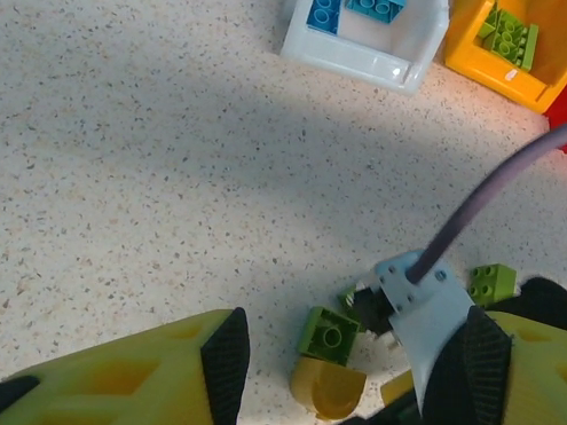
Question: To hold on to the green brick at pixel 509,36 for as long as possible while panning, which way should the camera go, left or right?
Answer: Right.

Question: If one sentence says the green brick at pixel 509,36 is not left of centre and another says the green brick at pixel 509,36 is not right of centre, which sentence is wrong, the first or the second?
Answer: The second.

